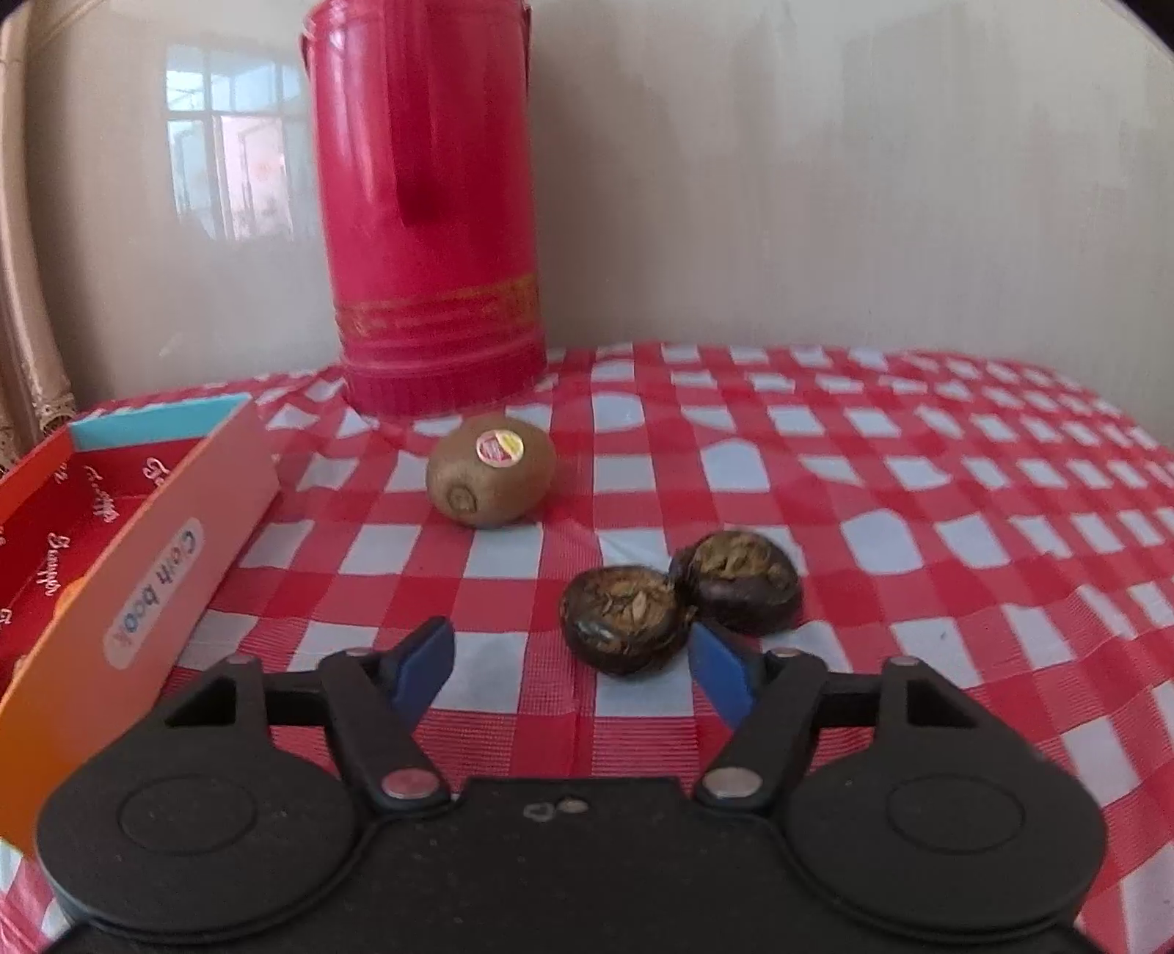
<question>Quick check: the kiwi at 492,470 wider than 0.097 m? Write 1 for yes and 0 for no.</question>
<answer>0</answer>
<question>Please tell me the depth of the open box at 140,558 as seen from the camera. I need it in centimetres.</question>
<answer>14.8 cm</answer>
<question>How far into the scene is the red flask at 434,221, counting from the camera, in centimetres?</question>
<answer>27.3 cm</answer>
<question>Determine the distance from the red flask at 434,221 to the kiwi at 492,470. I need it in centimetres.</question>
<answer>16.3 cm</answer>
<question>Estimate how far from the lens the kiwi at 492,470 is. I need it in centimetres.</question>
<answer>21.5 cm</answer>
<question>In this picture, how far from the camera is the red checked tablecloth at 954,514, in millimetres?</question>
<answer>223 mm</answer>
